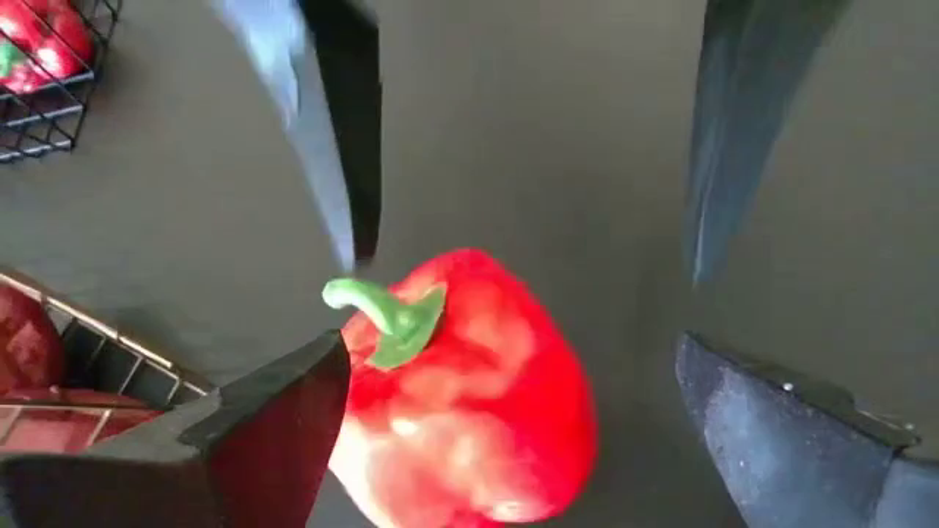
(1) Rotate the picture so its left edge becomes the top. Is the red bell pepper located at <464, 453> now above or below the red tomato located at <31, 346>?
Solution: below
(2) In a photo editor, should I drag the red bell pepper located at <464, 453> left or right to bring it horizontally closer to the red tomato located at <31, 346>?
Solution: left
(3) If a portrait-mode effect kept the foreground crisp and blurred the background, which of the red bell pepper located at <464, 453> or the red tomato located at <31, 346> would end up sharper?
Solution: the red bell pepper
